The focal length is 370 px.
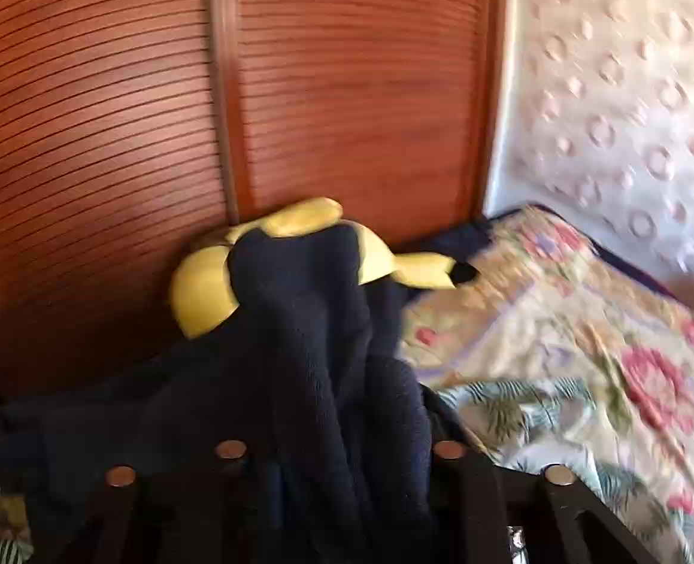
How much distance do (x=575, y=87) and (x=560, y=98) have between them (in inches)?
3.74

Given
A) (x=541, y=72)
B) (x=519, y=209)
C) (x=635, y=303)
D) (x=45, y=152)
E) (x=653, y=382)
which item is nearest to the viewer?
(x=45, y=152)

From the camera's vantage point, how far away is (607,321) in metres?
0.730

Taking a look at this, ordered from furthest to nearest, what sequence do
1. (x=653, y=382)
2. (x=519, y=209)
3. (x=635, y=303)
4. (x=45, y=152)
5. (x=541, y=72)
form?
(x=541, y=72)
(x=519, y=209)
(x=635, y=303)
(x=653, y=382)
(x=45, y=152)

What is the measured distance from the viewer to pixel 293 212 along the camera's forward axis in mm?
600

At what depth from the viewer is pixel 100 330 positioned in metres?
0.611

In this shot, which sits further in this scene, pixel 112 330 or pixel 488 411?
pixel 112 330

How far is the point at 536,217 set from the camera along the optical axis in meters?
1.016

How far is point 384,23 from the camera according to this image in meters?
0.623

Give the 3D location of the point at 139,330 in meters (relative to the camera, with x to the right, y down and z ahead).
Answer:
(-0.421, 0.098, 0.671)

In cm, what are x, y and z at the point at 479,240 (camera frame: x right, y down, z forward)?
(34.4, -10.7, 92.1)

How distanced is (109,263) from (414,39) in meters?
0.765

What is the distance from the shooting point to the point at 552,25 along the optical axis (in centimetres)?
118.3

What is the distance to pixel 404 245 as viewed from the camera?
98.7 cm

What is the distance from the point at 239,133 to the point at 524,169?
60.84 inches

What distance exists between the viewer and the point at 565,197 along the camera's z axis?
1.522 meters

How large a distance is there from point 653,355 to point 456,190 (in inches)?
27.72

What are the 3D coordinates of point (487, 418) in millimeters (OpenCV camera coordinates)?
(204, 197, 488)

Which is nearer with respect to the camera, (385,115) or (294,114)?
(294,114)

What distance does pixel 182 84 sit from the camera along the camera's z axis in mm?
497

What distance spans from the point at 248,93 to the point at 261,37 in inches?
4.05

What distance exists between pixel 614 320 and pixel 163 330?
40.49 inches

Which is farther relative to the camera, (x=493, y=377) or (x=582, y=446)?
(x=493, y=377)
